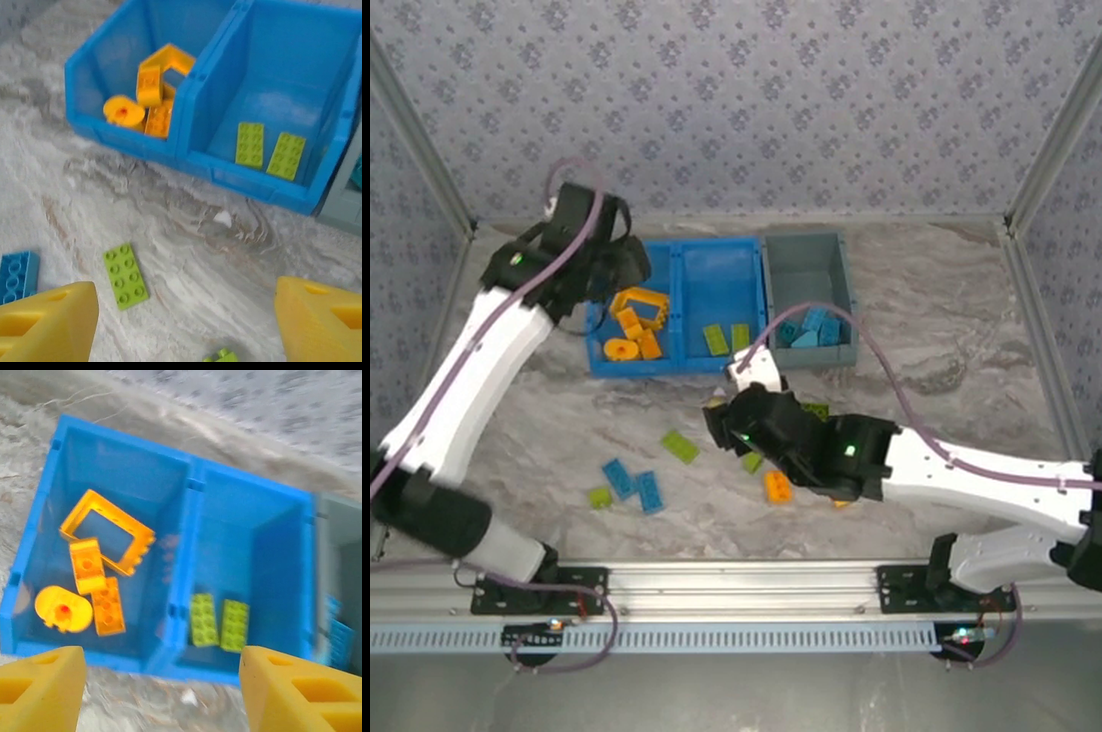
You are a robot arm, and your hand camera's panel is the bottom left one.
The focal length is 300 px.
the blue bin at (173, 558) sideways correction	0.5 in right
the blue bin at (173, 558) along-axis offset from the jaw tips	7.7 in
